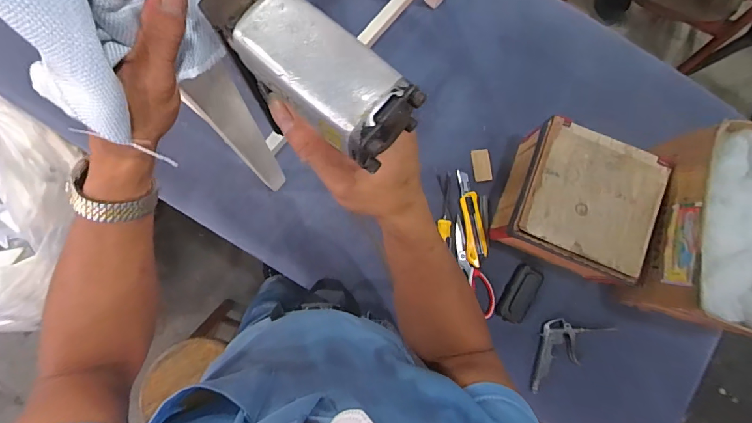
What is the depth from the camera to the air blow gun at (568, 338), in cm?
72.8
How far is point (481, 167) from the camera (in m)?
0.754
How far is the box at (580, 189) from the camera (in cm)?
69.5
